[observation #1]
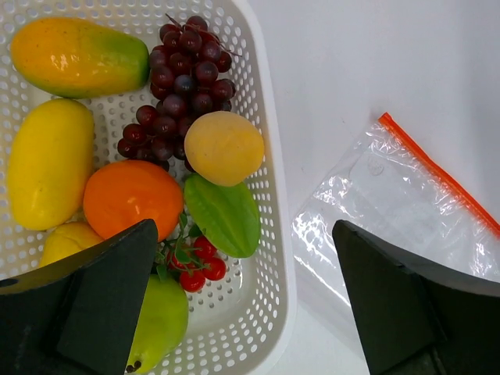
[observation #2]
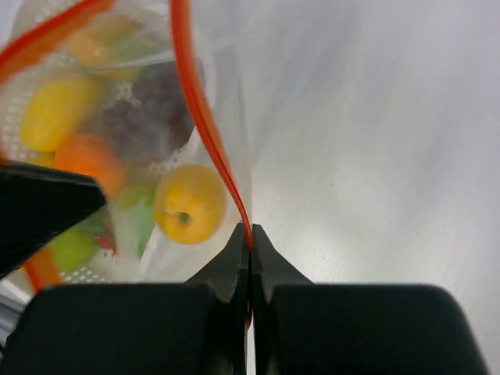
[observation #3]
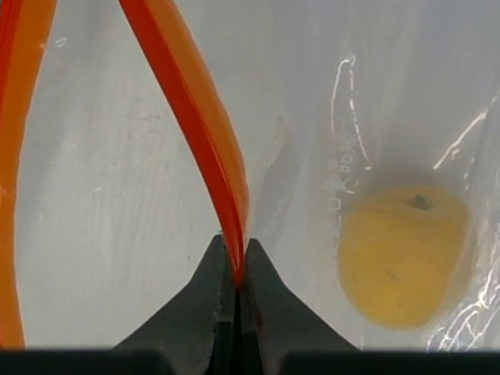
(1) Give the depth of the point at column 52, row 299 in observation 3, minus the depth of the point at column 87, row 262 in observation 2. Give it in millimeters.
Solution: -57 millimetres.
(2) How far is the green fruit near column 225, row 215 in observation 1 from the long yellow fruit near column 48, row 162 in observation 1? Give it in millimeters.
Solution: Roughly 151 millimetres.
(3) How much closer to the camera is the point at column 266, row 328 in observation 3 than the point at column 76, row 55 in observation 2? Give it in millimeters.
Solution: 254 millimetres.
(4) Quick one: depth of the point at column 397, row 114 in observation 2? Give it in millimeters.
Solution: Roughly 313 millimetres.
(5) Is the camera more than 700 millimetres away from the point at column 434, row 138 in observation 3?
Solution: Nope.
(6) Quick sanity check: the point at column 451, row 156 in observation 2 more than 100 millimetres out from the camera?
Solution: Yep.
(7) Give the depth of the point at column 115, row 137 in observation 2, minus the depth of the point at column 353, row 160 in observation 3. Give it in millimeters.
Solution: 64 millimetres.
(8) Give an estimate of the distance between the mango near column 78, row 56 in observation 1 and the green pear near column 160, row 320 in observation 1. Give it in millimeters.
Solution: Roughly 230 millimetres.
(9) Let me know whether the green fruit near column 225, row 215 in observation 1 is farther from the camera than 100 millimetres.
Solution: Yep.
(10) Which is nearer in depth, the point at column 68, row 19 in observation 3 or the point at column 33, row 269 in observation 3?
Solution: The point at column 68, row 19 in observation 3.
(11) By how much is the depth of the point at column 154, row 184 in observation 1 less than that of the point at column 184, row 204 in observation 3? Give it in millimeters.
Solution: 49 millimetres.
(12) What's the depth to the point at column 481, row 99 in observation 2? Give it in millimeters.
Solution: Roughly 294 millimetres.
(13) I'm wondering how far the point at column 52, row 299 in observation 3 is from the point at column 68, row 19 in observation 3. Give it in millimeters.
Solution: Roughly 159 millimetres.
